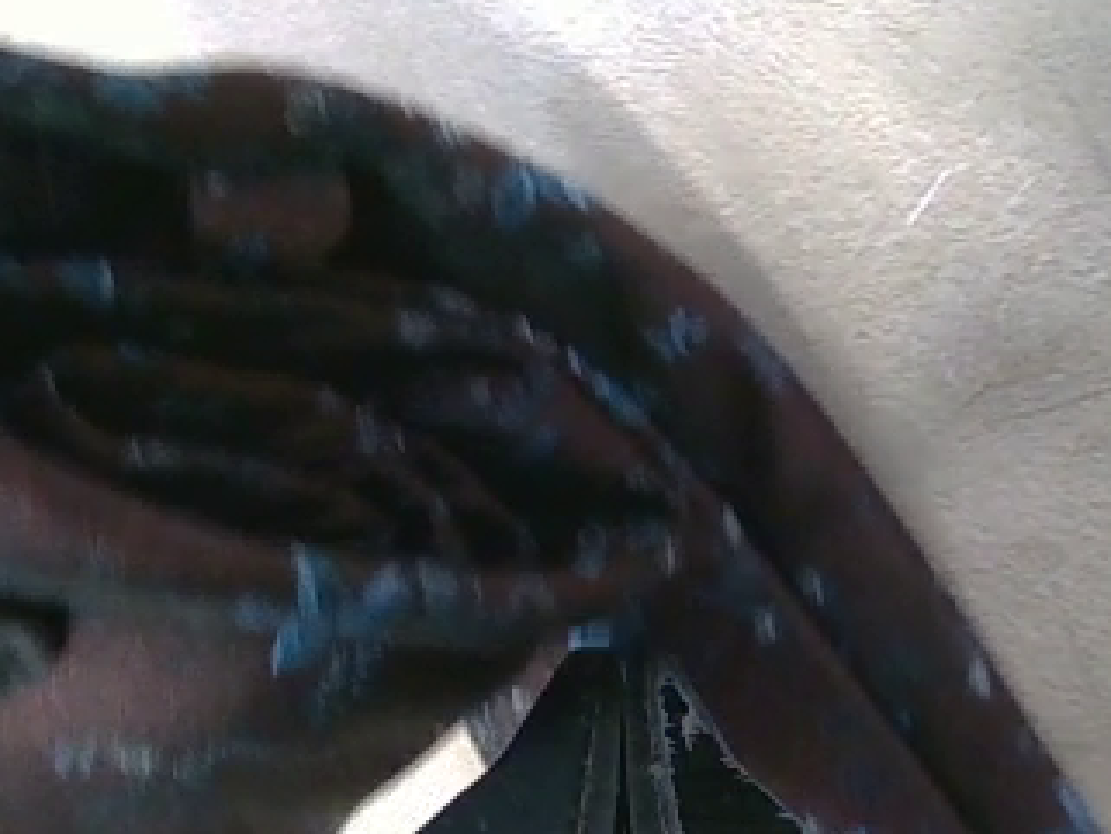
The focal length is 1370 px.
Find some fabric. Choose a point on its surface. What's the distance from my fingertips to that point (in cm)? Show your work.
Where the fingertips would meet: at (623, 673), depth ~ 14.9 cm
Fabric: at (244, 368), depth ~ 10.6 cm
Forward = object depth - fingertip depth = 10.6 - 14.9 = -4.3 cm
Right of the fingertips ~ -2.9 cm
Down from the fingertips ~ -2.9 cm
Straight-line distance = sqrt(forward**2 + right**2 + down**2) = sqrt((-4.3)**2 + (-2.9)**2 + (-2.9)**2) = 5.9 cm
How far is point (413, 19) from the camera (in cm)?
15.6
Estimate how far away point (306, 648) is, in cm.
10.3
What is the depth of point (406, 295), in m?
0.119
